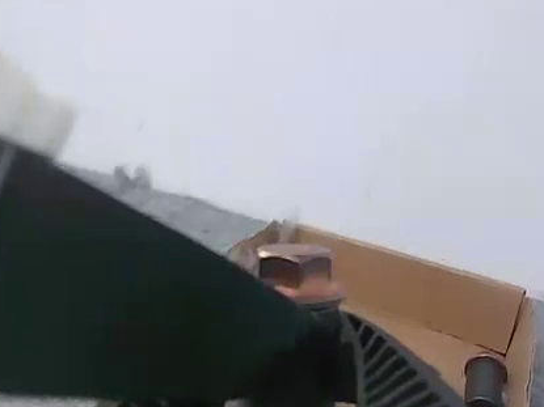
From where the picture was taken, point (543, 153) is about 41 cm away.
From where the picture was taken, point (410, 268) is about 35 cm away.
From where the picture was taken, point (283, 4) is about 45 cm away.
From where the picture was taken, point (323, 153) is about 47 cm away.
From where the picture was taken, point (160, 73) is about 51 cm away.
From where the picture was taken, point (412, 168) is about 45 cm away.
